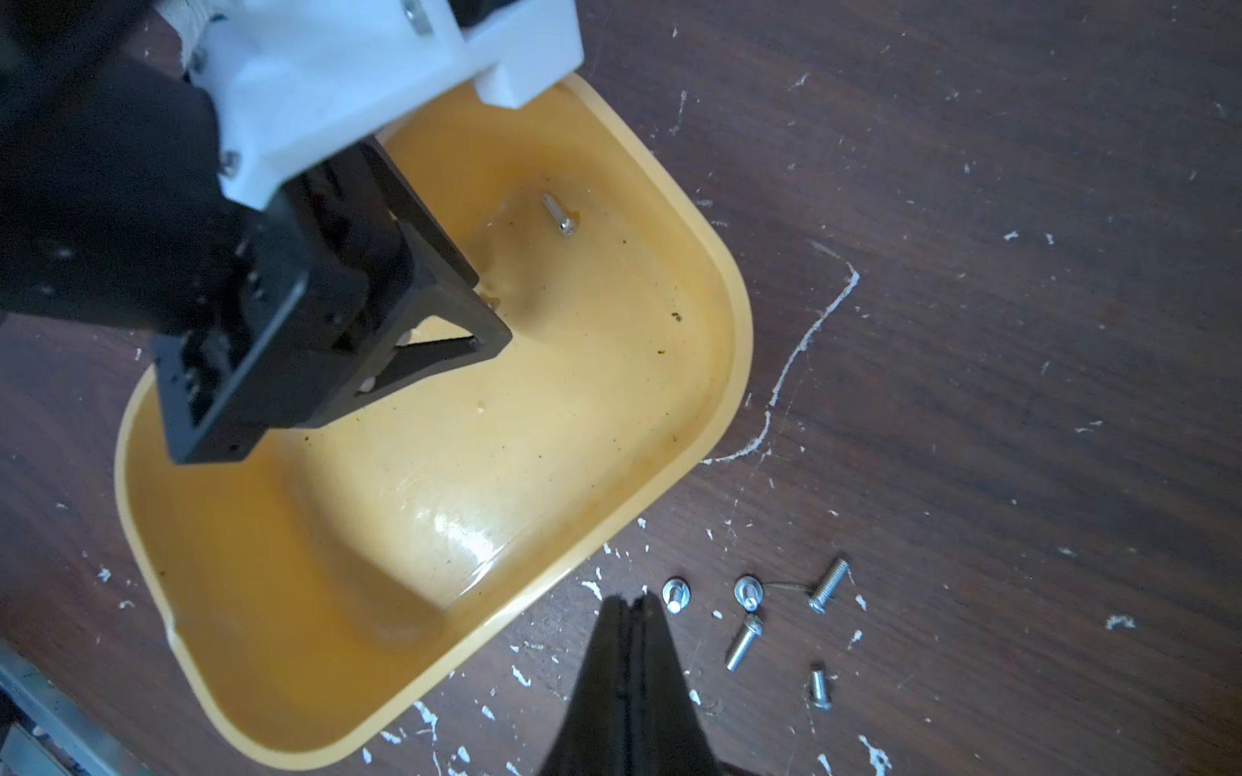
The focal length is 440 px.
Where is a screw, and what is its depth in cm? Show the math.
Location: (752, 628)
Opposite edges: (730, 671), (758, 617)
Size in the image = √((758 - 730)² + (671 - 617)²) = 61 px
Actual size ≈ 2.5 cm
Depth = focal length × actual size / size in the image = 440 × 2.5 / 61 = 18.0 cm
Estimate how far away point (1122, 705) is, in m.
0.166
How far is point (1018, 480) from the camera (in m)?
0.177
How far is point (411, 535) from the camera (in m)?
0.219
